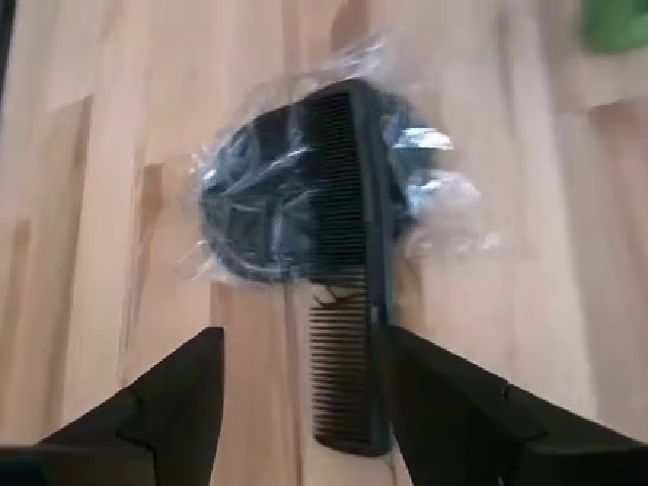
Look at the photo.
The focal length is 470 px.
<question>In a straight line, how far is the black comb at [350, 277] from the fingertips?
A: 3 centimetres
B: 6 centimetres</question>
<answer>B</answer>
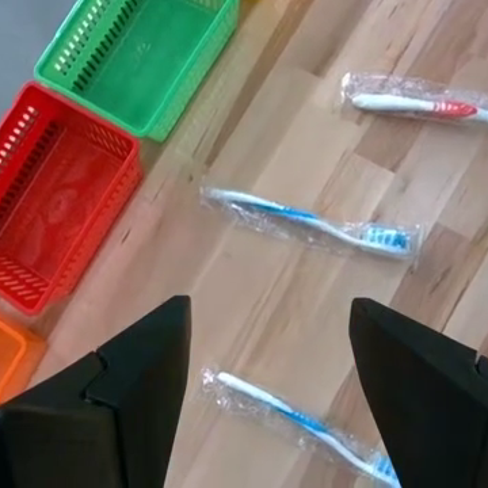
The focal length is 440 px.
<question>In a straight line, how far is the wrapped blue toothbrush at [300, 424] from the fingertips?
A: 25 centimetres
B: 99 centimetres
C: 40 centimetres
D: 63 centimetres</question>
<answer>A</answer>
